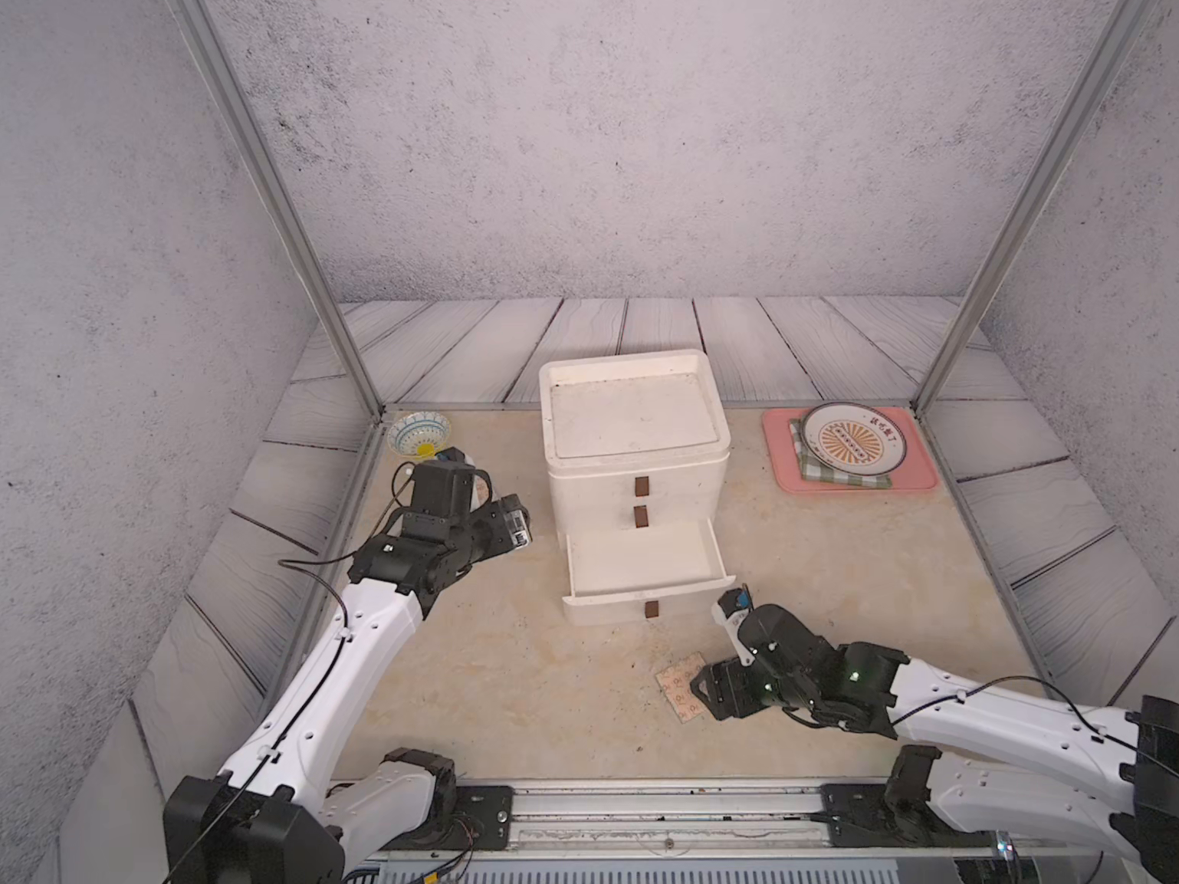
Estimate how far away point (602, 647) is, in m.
0.900
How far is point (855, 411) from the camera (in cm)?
118.3
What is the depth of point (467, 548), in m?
0.650
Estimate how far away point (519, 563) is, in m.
1.011
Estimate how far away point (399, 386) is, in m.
1.247
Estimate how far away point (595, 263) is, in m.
1.031
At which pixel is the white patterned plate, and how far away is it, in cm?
(849, 438), 116.0 cm
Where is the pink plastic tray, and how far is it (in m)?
(782, 461), 1.132 m
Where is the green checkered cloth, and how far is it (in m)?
(811, 467), 1.105 m
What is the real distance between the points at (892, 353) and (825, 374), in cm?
13.5
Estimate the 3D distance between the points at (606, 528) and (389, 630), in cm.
48.5
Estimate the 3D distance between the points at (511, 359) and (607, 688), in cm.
66.4
